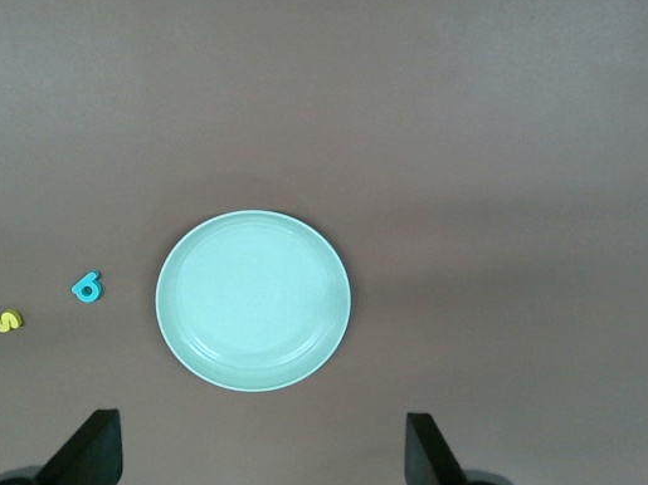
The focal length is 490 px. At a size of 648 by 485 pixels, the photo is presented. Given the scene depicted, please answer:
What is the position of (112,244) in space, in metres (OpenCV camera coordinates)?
(-0.217, 0.002, 0.487)

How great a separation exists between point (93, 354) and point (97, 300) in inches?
2.49

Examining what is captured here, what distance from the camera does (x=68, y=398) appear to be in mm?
523

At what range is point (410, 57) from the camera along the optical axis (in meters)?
0.473

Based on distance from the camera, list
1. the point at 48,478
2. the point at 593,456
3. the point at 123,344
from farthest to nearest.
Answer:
the point at 593,456 → the point at 123,344 → the point at 48,478

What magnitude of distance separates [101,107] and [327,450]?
0.449 meters

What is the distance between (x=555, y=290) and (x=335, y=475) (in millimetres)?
333

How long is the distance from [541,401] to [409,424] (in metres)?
0.512

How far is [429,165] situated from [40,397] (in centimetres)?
49.0

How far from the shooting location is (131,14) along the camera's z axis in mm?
438

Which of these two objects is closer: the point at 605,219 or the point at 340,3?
the point at 340,3

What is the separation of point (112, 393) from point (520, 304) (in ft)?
1.518

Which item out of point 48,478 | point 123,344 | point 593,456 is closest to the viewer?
point 48,478

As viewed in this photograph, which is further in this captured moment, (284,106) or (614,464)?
(614,464)

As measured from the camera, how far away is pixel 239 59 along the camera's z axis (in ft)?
1.500

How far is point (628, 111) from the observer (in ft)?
1.662

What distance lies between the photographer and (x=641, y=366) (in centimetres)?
58.0

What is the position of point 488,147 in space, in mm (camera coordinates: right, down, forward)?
(166, -96, 501)

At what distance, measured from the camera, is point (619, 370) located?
0.579 m

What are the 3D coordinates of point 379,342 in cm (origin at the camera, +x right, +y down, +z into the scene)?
(6.1, 11.1, 54.3)

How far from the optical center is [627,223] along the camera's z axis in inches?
21.08

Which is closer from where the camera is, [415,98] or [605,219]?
[415,98]

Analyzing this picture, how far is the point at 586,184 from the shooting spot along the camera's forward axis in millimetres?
521
